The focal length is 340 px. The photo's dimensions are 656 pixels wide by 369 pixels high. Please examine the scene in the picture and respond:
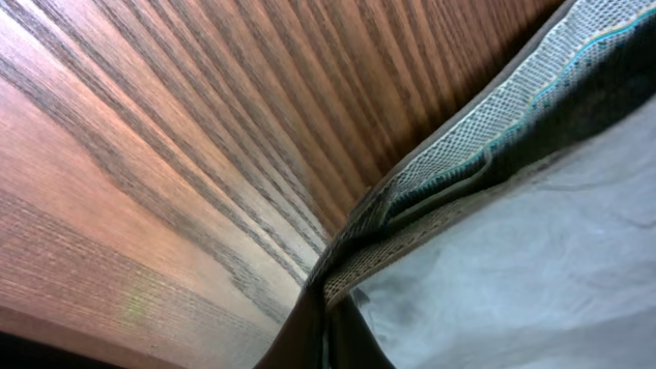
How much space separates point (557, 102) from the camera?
12.5cm

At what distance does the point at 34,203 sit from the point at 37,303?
0.207 ft

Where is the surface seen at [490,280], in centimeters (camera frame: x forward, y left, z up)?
(18.5, -9.0, -5.3)

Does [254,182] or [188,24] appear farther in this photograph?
[254,182]

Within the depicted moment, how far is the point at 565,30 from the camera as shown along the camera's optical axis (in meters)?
0.109

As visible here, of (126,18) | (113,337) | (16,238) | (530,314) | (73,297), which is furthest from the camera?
(530,314)

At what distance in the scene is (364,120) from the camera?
0.405 feet

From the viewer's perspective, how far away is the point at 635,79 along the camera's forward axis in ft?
0.410

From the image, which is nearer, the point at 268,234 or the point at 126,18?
the point at 126,18

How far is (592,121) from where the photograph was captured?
13.3 cm

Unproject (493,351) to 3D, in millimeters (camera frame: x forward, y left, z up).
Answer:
(237, -118, -119)

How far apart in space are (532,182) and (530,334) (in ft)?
0.471

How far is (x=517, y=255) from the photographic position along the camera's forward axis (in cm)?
17.6

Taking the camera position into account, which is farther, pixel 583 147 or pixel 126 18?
pixel 583 147

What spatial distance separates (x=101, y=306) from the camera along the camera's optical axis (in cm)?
16.2

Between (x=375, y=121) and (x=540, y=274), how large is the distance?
0.472 feet

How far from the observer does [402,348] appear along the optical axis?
8.05 inches

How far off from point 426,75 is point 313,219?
0.075 m

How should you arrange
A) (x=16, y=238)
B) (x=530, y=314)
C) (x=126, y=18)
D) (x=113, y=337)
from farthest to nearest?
(x=530, y=314)
(x=113, y=337)
(x=16, y=238)
(x=126, y=18)

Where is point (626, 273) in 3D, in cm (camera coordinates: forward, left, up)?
(20.3, -18.2, -5.4)

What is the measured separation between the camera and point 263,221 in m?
0.145

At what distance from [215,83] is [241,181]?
4.0 centimetres

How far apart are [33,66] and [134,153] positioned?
0.035 metres
